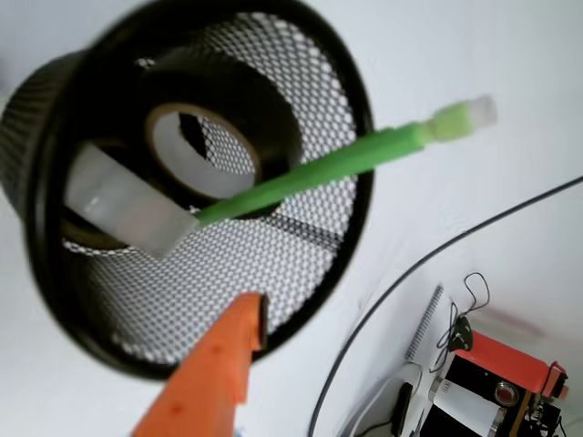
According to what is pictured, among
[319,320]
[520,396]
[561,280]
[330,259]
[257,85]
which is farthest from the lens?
[520,396]

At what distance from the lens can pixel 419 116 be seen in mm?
340

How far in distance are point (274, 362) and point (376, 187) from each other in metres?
0.192

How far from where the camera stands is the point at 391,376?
53.7cm

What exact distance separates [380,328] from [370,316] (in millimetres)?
83

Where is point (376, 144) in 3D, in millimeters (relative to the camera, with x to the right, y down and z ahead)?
(19, -20, 78)

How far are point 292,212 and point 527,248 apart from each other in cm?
67.2

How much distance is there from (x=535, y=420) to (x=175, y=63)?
142.5cm

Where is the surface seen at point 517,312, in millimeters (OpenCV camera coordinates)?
(555, 228, 799)

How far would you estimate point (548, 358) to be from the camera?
0.881 metres

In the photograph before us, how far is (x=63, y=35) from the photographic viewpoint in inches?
4.49

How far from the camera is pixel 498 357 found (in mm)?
851

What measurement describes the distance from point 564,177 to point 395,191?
30.5 cm

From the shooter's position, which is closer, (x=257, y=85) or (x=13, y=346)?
(x=257, y=85)

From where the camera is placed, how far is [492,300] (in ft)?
2.664

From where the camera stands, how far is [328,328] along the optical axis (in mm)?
328

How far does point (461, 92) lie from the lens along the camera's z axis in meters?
0.406

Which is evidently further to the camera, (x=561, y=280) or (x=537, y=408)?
(x=537, y=408)

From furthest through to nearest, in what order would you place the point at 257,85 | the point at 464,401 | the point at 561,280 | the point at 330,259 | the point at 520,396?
the point at 520,396 > the point at 464,401 > the point at 561,280 > the point at 330,259 > the point at 257,85

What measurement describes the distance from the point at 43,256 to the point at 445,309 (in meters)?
0.740

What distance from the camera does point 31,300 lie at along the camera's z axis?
131 mm

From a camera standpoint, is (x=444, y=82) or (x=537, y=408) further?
(x=537, y=408)

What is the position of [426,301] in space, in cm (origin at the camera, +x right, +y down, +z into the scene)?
(23.2, 14.4, 57.7)
